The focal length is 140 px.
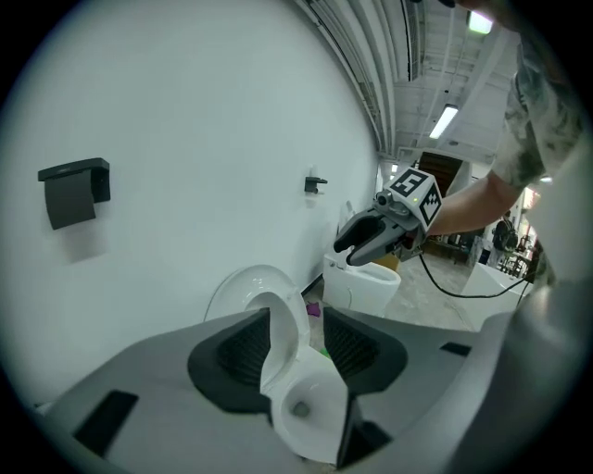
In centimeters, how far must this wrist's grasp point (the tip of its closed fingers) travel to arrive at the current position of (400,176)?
29.3

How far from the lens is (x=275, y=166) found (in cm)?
72.6

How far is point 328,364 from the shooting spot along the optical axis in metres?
0.45

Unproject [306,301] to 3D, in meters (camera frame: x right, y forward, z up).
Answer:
(0.106, 1.362, -0.642)

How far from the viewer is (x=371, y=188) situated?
3539 millimetres

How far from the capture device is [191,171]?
0.41 m

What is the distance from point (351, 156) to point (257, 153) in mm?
1635

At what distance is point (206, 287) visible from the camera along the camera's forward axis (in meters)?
0.56

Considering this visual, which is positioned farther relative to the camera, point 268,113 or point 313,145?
point 313,145

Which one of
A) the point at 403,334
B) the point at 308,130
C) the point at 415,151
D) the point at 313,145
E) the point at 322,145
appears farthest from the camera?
the point at 415,151

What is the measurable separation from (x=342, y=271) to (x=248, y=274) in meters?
1.00

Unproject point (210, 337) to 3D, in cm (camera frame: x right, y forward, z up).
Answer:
(-3.9, 5.1, -4.5)

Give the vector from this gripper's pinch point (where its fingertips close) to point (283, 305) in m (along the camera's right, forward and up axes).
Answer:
(-0.047, 0.292, -0.149)

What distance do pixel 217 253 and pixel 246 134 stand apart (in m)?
0.56

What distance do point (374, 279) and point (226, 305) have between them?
3.702 feet

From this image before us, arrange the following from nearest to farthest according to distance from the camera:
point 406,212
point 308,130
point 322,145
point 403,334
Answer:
point 403,334 → point 406,212 → point 308,130 → point 322,145

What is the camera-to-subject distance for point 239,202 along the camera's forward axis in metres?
0.61

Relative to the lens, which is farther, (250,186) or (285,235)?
(285,235)

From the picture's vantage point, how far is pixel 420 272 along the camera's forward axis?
1.95m

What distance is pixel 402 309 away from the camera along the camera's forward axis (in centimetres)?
121.5

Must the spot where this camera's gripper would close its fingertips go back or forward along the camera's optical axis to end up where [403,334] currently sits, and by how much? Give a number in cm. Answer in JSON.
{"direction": "back", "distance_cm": 6.3}

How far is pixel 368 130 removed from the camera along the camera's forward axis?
7.629 ft

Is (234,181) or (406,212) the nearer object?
(406,212)

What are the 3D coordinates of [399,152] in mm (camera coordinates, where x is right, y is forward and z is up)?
(3204, 3323, 2680)

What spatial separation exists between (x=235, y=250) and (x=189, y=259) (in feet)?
0.72

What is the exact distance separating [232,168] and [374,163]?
4327mm

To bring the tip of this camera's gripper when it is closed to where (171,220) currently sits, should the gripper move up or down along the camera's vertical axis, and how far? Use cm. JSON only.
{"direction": "up", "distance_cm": 11.7}
